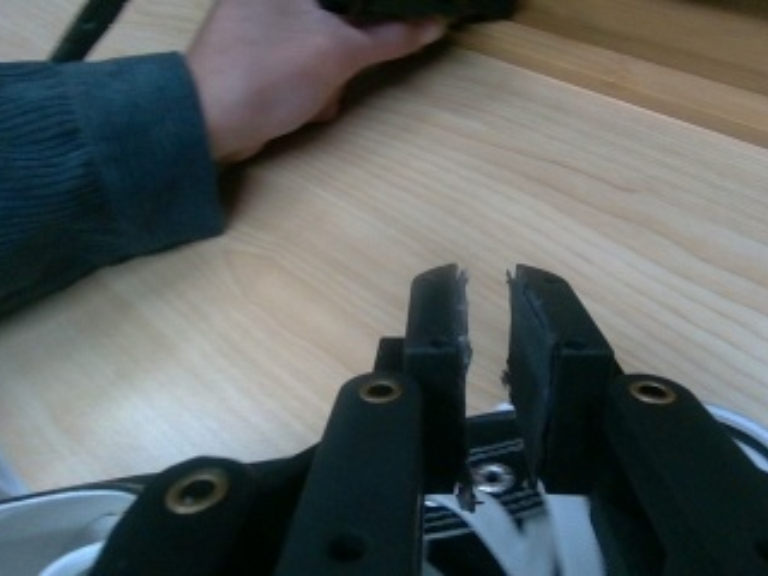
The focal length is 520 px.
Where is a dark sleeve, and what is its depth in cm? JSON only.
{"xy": [73, 171], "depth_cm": 20.3}
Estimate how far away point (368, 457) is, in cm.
6.1
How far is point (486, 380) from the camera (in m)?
0.204
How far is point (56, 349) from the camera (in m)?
0.243
